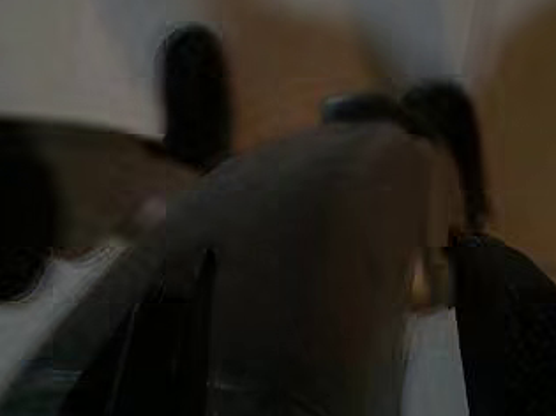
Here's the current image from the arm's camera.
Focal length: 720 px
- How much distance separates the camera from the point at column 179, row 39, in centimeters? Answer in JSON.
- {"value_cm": 64.9}
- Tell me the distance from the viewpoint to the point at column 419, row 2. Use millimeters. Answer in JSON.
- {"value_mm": 580}
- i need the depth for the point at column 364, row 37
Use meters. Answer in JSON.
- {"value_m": 0.601}
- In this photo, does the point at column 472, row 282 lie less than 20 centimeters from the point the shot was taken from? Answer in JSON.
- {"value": true}
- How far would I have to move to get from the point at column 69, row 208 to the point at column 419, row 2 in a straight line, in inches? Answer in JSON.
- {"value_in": 13.6}
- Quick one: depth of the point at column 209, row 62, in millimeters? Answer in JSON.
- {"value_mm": 647}
